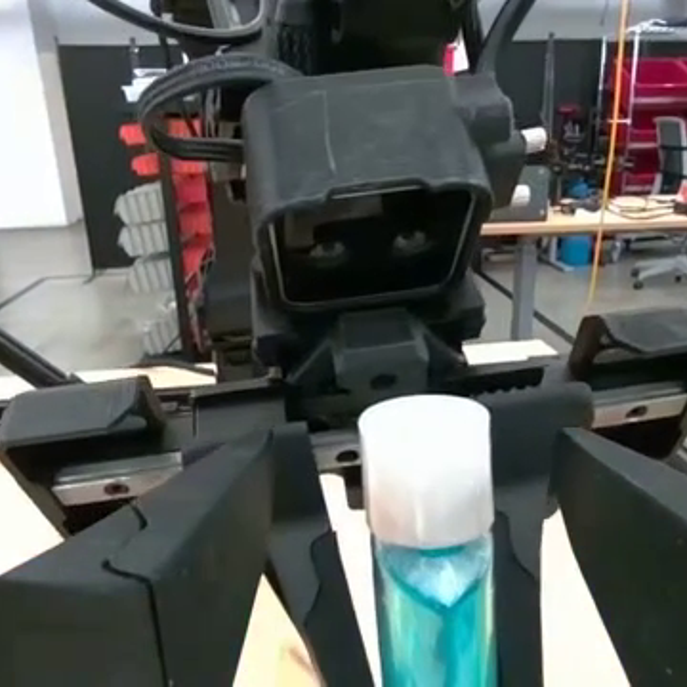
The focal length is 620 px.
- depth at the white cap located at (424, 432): 10 cm
